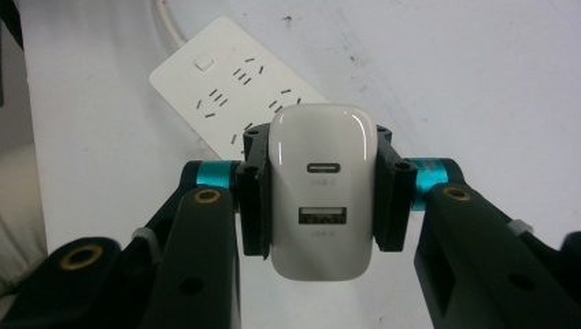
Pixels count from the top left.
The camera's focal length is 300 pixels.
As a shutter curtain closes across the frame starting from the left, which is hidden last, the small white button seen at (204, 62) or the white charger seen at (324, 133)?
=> the white charger
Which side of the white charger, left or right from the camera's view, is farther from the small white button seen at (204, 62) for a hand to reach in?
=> right
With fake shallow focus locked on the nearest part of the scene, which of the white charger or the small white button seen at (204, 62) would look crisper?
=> the white charger
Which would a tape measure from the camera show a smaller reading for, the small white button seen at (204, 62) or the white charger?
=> the white charger
